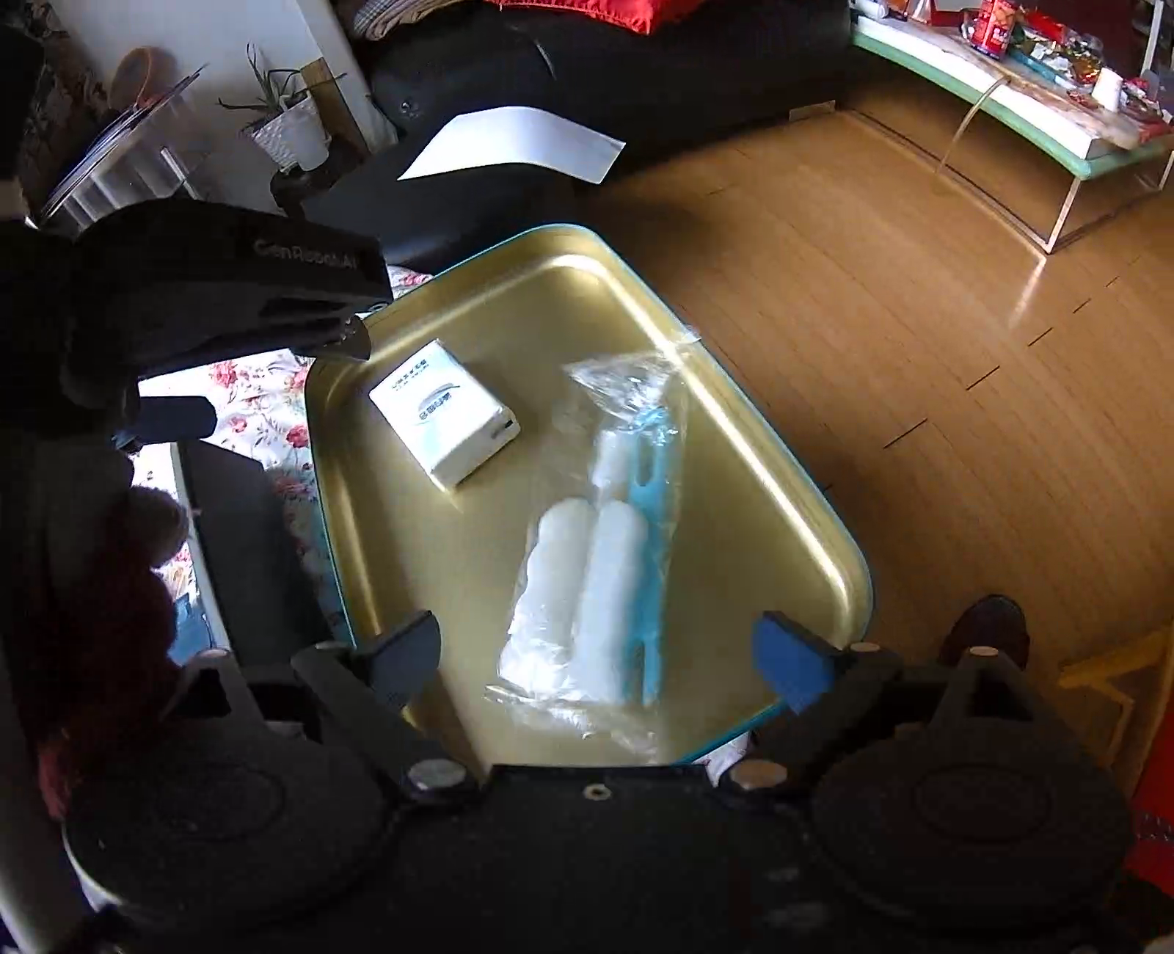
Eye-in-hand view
the small white box located at x=450, y=422 real width - 4.7 centimetres
lens-to-red cushion located at x=637, y=15 distance - 61.3 centimetres
viewer distance to the small white box located at x=450, y=422 - 25.6 centimetres
distance from the red cushion located at x=637, y=15 to the small white box located at x=450, y=422 - 79.2 centimetres
